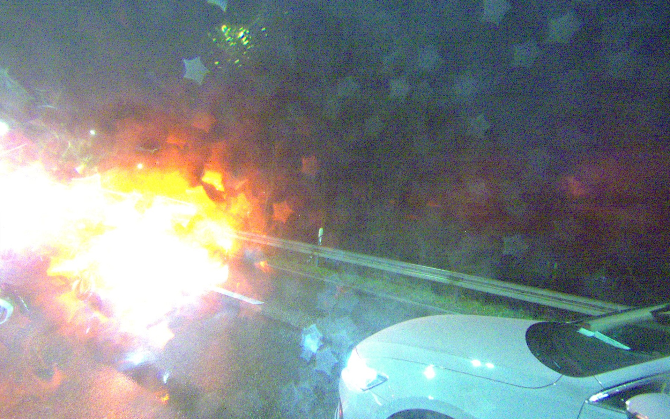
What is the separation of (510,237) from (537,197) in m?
3.17

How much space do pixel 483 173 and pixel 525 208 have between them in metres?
11.7

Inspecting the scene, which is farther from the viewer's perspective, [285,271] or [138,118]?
[138,118]

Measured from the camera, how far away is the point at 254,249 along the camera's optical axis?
12584 millimetres

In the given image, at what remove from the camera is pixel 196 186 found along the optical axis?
63.5 feet

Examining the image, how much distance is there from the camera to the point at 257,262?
10.4 meters

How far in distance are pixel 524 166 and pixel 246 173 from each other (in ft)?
67.5

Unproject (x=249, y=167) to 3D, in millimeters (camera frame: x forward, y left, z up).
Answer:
(16684, 4226, 2406)

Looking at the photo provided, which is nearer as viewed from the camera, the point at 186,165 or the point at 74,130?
the point at 186,165

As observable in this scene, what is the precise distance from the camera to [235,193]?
19336 millimetres

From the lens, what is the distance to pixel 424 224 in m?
12.5

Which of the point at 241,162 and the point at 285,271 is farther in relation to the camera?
the point at 241,162

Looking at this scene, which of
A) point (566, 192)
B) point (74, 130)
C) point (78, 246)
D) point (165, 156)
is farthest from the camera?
point (74, 130)

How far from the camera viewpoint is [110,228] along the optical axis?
4338 mm

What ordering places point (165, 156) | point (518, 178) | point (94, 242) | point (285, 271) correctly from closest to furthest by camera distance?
point (94, 242) < point (285, 271) < point (165, 156) < point (518, 178)

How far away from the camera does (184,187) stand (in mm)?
21598

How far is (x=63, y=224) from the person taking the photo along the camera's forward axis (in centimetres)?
482

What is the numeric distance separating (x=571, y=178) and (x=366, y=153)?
8064 millimetres

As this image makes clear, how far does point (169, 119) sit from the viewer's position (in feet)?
132

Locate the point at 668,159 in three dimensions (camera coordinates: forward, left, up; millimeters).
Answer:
(10562, -10176, 1762)

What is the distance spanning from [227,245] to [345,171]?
34.9 ft

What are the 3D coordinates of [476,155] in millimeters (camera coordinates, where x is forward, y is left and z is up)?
(12210, -4958, 2165)

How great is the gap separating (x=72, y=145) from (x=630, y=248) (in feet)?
138
